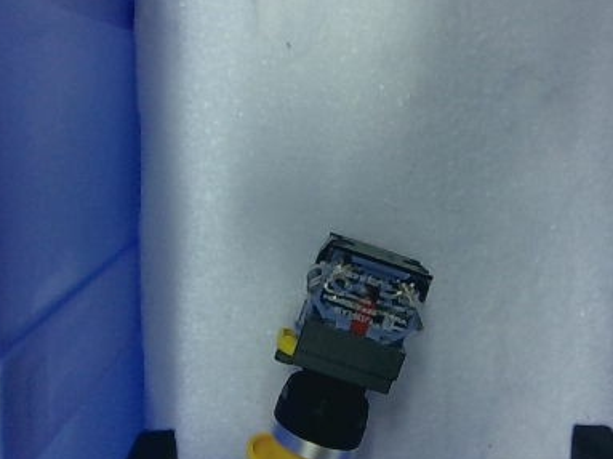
point (64, 274) z-depth:
19.1 cm
point (12, 408) distance from lens:
16.0 cm
3D dist point (12, 408) to point (64, 274):
4.1 cm
